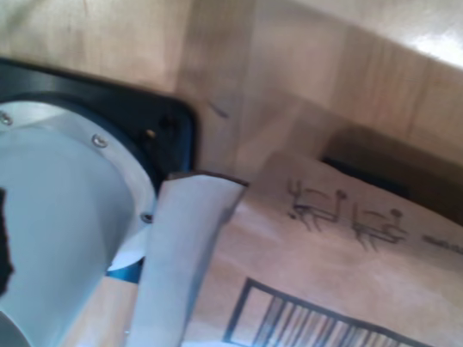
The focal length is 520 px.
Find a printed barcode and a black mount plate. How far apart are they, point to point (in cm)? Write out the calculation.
Printed barcode: at (274, 323), depth ≈ 20.2 cm
Black mount plate: at (153, 125), depth ≈ 28.4 cm
Offset across the image ≈ 10.6 cm
Depth offset = 28.4 − 20.2 = 8.2 cm
Total distance = √(offset across the image² + depth offset²) = √(10.6² + 8.2²) = 13.4 cm
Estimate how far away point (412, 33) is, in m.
0.234
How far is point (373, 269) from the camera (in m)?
0.187
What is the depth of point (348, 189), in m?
0.198
